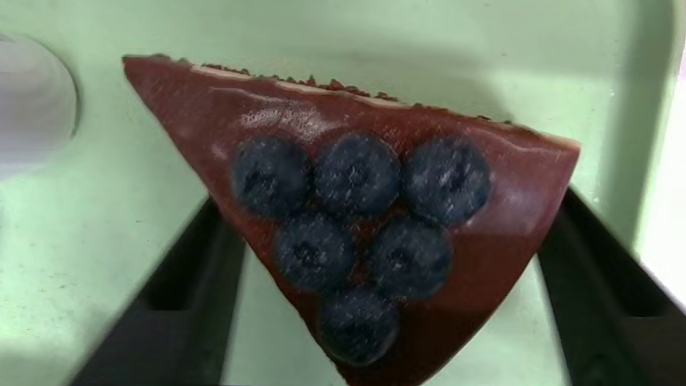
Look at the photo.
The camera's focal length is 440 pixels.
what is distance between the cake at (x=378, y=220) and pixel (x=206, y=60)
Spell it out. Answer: Eight centimetres.
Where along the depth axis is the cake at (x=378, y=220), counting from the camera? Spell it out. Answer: Eight centimetres.
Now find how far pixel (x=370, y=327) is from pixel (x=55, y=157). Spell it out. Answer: Eleven centimetres.
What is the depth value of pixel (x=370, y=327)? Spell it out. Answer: Eight centimetres.
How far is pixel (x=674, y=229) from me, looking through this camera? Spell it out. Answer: Thirteen centimetres.
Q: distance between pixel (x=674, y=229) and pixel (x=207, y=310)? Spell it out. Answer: Thirteen centimetres.
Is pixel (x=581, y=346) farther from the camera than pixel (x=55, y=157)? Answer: No.
